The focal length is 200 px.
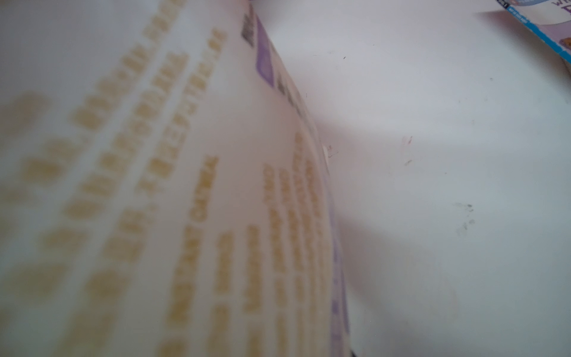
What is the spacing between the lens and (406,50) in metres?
0.276

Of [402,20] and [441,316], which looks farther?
[402,20]

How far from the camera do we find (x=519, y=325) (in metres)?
0.133

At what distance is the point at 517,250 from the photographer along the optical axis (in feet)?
0.497

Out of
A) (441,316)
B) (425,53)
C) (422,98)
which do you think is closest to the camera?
(441,316)

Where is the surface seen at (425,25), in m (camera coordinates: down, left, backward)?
(-0.205, -0.212, -0.294)

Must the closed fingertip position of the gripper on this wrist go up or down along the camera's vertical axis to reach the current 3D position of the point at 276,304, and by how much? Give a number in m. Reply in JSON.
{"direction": "up", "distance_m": 0.021}

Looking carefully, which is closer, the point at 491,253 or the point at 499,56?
the point at 491,253

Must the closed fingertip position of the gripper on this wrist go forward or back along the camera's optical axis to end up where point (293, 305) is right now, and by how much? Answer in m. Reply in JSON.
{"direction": "back", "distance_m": 0.041}

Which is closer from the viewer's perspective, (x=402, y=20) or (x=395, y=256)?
(x=395, y=256)

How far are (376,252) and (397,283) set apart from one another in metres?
0.025

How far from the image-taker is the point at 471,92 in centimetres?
22.5

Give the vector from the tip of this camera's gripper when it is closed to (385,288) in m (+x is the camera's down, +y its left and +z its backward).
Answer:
(0.033, -0.081, -0.062)

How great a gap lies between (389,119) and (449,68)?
0.350 feet

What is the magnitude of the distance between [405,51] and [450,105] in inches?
4.07

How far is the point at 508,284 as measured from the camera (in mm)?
144

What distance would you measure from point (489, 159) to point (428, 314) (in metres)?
0.145

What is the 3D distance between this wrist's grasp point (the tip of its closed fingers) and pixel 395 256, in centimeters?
11.7

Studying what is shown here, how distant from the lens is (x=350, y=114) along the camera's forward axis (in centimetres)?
24.3

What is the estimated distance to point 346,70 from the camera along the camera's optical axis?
282 mm

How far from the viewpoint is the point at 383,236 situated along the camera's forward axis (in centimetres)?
17.4

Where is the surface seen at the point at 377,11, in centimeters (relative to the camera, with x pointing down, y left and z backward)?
(-25.5, -16.0, -33.6)

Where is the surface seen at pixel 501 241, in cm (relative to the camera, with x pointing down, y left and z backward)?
(4.8, -17.1, -15.6)

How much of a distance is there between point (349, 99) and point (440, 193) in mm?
141

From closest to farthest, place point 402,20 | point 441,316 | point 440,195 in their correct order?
1. point 441,316
2. point 440,195
3. point 402,20

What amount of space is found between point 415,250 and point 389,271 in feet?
0.091

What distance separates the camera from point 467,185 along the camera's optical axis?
7.06 inches
